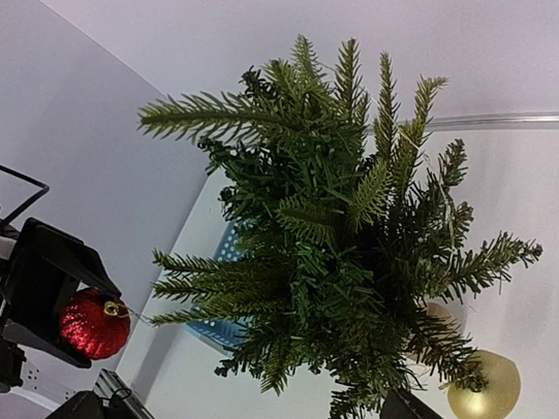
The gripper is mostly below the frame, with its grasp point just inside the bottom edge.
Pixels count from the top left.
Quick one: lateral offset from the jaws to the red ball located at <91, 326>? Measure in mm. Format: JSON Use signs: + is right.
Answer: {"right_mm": -108}
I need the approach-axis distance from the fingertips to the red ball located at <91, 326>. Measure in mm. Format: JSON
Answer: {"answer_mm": 121}
